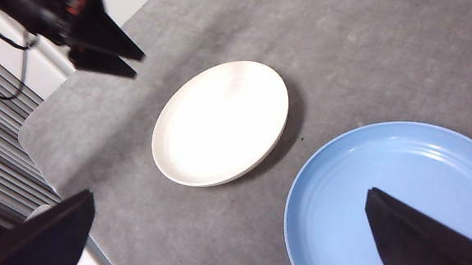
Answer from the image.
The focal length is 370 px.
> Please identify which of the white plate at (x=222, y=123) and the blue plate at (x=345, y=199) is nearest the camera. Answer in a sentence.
Looking at the white plate at (x=222, y=123) and the blue plate at (x=345, y=199), the camera sits closer to the blue plate.
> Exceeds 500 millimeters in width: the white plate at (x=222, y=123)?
Nope
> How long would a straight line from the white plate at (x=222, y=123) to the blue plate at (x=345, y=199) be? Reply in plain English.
Straight-line distance, the white plate at (x=222, y=123) to the blue plate at (x=345, y=199): 7.7 inches.
